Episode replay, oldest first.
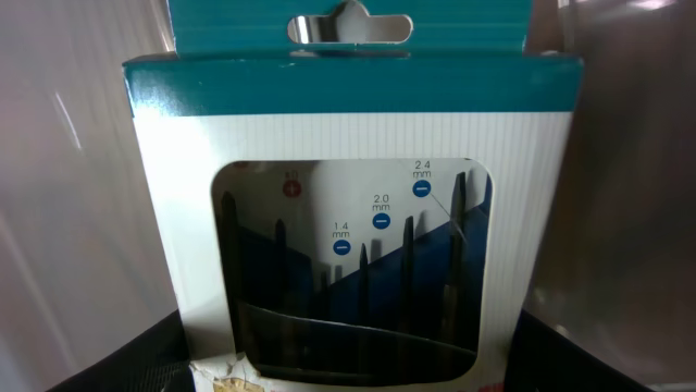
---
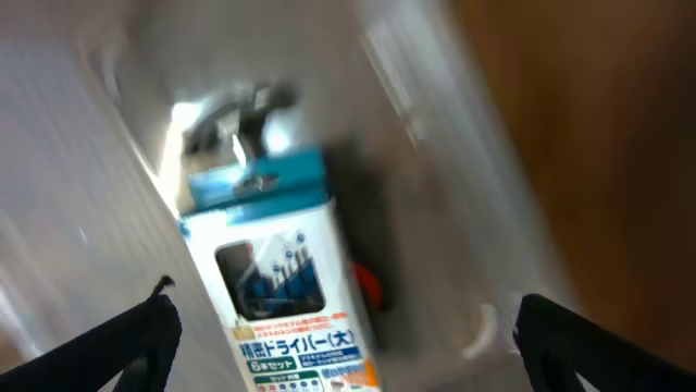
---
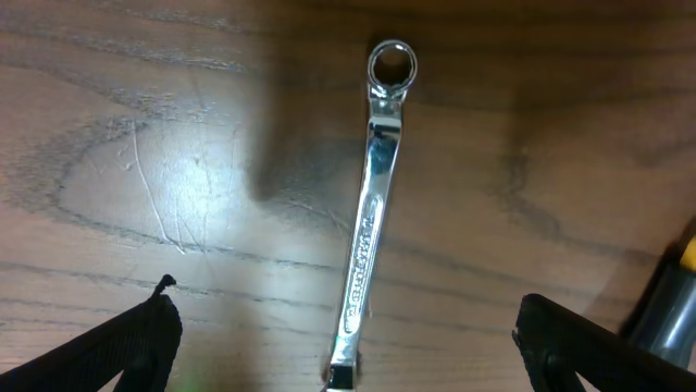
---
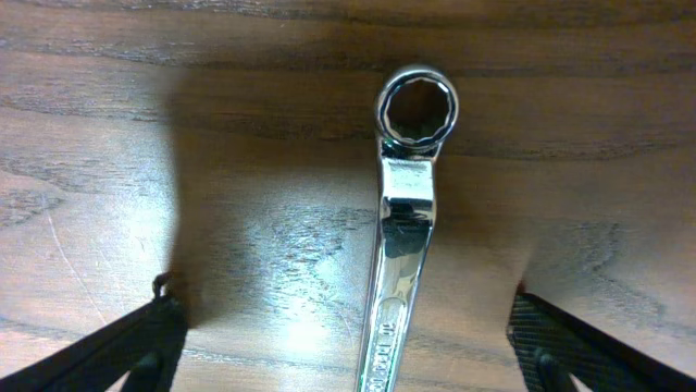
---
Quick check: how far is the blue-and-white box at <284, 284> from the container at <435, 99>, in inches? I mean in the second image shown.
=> 5.0 in
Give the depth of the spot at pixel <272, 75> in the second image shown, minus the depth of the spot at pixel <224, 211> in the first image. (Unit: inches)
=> 5.0 in
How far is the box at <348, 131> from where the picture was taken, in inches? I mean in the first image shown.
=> 2.4 in
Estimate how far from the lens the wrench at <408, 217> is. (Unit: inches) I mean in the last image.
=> 2.7 in
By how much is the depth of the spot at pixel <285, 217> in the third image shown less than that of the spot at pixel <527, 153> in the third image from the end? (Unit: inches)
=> 2.3 in
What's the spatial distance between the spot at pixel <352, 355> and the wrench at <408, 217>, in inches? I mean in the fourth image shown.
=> 2.2 in
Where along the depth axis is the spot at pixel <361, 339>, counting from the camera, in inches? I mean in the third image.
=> 6.3 in
